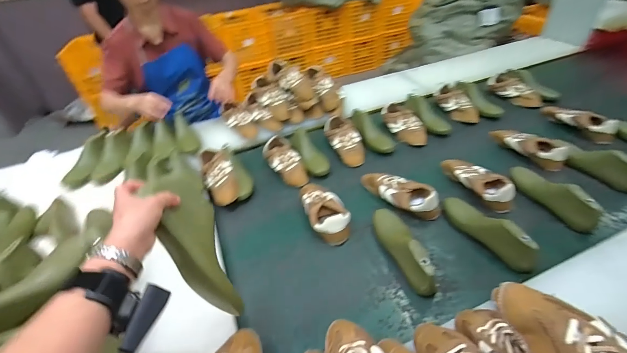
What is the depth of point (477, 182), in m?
0.882
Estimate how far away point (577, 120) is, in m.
1.095
